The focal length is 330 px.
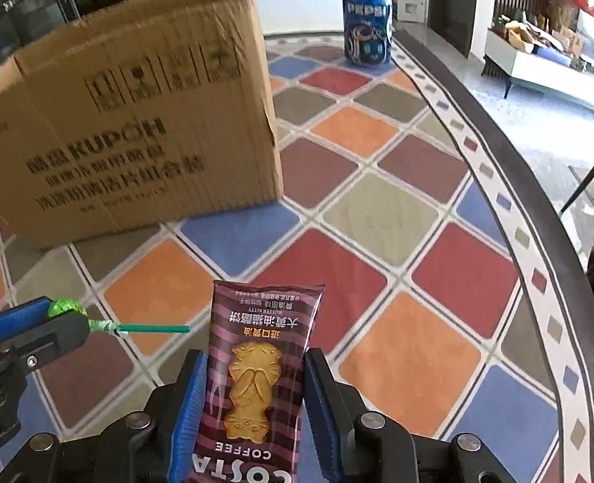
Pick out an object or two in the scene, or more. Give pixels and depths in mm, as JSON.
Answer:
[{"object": "blue Pepsi can", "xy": [368, 27], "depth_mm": 343}, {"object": "brown Costa Coffee biscuit packet", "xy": [255, 388], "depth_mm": 109}, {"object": "colourful checked cloth", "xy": [384, 215], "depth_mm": 236}]

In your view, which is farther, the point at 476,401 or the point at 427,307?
the point at 427,307

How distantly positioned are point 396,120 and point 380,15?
6.12 inches

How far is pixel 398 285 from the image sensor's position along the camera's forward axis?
0.659 feet

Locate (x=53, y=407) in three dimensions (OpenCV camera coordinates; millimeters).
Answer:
(-157, 107, 154)

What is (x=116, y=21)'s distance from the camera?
0.214 metres

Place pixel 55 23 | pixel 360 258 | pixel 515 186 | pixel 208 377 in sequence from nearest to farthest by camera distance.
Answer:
1. pixel 208 377
2. pixel 360 258
3. pixel 515 186
4. pixel 55 23

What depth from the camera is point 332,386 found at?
0.302ft

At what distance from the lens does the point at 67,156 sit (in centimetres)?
16.8

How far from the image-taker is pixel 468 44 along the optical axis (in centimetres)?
214.8

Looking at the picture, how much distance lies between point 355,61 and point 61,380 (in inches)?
18.24

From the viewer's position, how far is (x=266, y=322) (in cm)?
12.2

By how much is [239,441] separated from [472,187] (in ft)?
0.834

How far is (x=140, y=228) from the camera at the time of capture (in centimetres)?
24.1

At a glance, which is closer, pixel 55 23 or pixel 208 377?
pixel 208 377

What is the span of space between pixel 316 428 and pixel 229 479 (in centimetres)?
4.0

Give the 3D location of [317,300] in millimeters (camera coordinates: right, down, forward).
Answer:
(8, 22, 125)

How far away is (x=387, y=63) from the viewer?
0.394 metres
